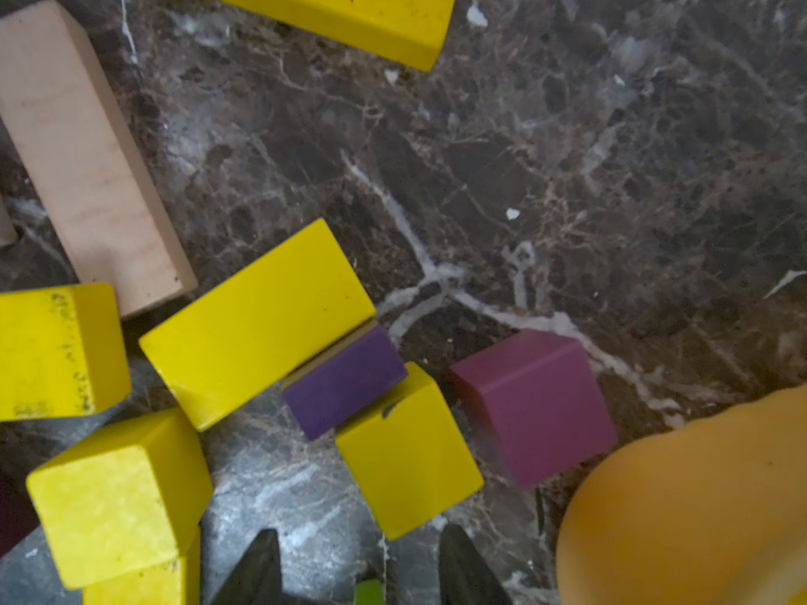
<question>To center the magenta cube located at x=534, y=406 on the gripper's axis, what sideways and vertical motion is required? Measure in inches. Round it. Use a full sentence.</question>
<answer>Lining up the fingers on the magenta cube located at x=534, y=406 means moving them 2 inches to the right and 1 inch up.</answer>
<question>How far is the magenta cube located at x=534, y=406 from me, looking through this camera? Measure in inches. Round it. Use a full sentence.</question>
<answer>The distance between the lens and the magenta cube located at x=534, y=406 is 4 inches.</answer>
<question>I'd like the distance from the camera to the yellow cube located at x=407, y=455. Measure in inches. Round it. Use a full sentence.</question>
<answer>From where the picture was taken, the yellow cube located at x=407, y=455 is about 4 inches away.</answer>
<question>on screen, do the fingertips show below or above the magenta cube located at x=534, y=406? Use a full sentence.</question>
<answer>The fingertips appear below the magenta cube located at x=534, y=406 in the photo.</answer>
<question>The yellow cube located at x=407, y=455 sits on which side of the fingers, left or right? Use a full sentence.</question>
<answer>To reach the yellow cube located at x=407, y=455, the hand has to go right.</answer>
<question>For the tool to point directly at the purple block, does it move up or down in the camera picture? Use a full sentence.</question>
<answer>Judging by the wrist camera, the tool tip reaches alignment with the purple block by moving up.</answer>
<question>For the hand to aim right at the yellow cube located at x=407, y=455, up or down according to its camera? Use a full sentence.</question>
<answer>For pointing at the yellow cube located at x=407, y=455, the required shift in the wrist image is up.</answer>
